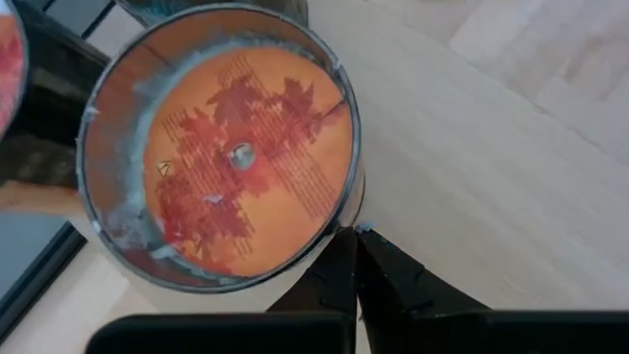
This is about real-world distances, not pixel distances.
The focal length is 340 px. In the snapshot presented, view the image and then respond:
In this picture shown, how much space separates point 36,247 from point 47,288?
44 millimetres

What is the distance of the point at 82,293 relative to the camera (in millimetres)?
334

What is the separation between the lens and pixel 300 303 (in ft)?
0.198

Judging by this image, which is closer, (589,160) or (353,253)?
(353,253)

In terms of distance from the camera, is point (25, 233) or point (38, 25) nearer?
point (38, 25)

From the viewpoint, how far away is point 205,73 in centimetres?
10.5

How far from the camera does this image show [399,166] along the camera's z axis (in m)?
0.158

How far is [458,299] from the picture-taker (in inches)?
2.39

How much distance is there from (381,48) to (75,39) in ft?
0.425

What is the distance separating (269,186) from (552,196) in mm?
127

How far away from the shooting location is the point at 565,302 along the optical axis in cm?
13.8

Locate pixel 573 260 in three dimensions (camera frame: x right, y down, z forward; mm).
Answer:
(110, 36, 140)

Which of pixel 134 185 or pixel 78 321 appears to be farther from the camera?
pixel 78 321

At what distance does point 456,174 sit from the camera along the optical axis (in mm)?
153

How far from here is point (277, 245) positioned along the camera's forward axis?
9.4 centimetres

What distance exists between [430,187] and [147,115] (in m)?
0.119

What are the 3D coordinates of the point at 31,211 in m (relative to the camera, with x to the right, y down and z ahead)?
(-0.107, 0.013, 0.127)

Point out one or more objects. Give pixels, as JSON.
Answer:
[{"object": "orange jar", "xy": [342, 213]}]
